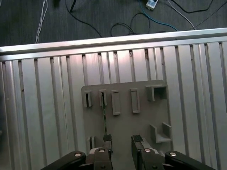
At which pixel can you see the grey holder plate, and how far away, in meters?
(142,123), 0.346 meters

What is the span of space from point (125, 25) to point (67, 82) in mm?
1013

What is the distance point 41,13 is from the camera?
3.868 ft

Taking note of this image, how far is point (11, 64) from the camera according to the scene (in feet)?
1.136

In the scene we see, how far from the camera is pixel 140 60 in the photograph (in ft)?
1.173

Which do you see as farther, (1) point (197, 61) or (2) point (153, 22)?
(2) point (153, 22)

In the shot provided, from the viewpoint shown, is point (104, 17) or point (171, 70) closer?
point (171, 70)

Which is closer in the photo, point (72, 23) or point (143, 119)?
point (143, 119)

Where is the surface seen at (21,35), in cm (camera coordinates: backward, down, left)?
(-117.1, -43.2, 77.4)

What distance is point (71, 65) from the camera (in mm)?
352

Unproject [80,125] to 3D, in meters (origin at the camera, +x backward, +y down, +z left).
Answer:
(-0.348, 0.096, 0.081)

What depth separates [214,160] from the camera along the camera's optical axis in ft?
1.173

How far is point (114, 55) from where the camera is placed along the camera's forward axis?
0.360 m

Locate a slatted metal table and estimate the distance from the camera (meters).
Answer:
(42, 106), 0.346 meters

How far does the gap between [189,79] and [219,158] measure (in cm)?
21.8

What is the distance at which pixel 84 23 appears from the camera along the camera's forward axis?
1.183 meters

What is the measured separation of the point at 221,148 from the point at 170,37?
31.5 centimetres

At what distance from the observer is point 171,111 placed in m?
0.356

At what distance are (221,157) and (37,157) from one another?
46.6 centimetres
